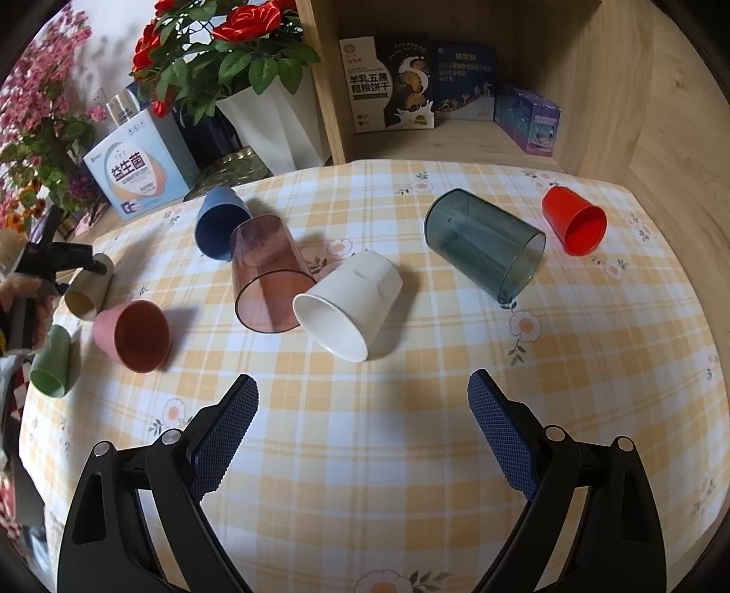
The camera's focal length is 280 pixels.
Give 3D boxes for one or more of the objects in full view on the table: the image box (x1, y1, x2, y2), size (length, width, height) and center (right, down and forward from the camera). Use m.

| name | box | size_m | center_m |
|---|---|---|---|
| white cup | [293, 250, 402, 362] | [0.066, 0.063, 0.062] | [-0.010, 0.004, 0.208] |
| transparent dark green cup | [424, 189, 546, 305] | [0.094, 0.057, 0.068] | [0.097, -0.042, 0.222] |

